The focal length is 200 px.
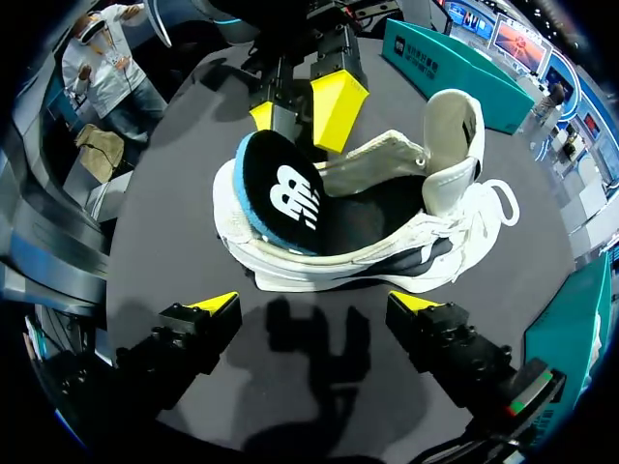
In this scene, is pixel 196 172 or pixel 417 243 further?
pixel 196 172

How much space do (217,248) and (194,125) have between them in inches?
10.32

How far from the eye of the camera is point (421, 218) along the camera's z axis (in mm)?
95

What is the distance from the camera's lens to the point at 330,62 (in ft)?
0.27

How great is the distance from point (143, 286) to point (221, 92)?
41.2 cm

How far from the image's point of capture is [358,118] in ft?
0.98

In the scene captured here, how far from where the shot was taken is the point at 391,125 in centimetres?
29.3

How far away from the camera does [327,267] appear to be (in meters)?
0.12

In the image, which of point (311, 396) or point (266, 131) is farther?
point (311, 396)

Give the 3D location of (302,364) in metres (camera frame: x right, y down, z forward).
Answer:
(-0.011, 0.134, 0.160)

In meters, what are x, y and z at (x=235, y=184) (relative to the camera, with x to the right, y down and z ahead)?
(-0.030, -0.015, 0.072)

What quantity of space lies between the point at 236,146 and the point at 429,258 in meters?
0.28

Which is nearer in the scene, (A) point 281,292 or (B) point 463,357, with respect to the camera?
(B) point 463,357

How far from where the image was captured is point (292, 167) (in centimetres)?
10.6

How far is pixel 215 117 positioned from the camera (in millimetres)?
313

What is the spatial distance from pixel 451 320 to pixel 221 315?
10.1cm

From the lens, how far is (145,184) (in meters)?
0.25

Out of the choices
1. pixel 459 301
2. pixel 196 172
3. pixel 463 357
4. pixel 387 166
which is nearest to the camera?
pixel 463 357

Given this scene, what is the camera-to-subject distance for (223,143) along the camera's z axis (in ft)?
0.92

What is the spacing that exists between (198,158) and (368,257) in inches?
11.35

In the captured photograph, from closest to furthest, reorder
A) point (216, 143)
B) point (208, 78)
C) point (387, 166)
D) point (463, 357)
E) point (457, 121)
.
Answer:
point (463, 357) → point (457, 121) → point (387, 166) → point (216, 143) → point (208, 78)

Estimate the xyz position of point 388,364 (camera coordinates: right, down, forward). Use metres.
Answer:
(0.073, 0.139, 0.156)

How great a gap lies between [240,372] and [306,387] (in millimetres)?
66
